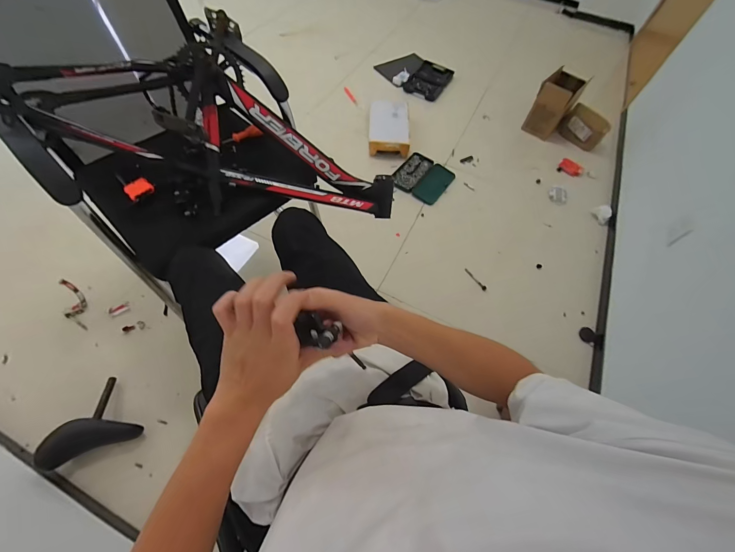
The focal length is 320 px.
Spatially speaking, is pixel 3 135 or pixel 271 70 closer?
pixel 3 135

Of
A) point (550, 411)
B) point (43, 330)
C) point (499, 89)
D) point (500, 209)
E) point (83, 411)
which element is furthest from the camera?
point (499, 89)

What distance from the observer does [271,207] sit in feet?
2.691

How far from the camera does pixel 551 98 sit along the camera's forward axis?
1465 mm

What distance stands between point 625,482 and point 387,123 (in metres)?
1.597

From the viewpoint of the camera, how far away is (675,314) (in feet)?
2.363

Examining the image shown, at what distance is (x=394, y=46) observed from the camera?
80.02 inches

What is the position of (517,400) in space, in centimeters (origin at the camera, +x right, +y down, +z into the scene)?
(17.8, 14.7, 37.3)

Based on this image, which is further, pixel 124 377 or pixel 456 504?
pixel 124 377

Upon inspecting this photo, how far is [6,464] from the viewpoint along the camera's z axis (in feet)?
2.391

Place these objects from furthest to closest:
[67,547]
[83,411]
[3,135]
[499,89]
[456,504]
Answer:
1. [499,89]
2. [83,411]
3. [67,547]
4. [3,135]
5. [456,504]

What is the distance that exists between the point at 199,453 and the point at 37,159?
622mm

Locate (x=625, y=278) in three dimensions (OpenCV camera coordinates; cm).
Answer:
(89.5, 0.8, 109.7)

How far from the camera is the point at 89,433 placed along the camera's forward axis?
32.97 inches

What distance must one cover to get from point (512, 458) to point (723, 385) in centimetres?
43.1

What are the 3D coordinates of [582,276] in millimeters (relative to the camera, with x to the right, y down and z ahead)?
(863, 1, 1268)

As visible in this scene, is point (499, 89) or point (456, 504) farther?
point (499, 89)

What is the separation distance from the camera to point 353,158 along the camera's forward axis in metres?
1.576

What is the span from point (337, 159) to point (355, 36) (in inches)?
41.36

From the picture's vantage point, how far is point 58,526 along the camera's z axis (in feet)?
2.455

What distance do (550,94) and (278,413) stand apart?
5.626 ft

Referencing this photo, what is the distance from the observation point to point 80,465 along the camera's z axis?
2.909 feet

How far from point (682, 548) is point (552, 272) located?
1270mm
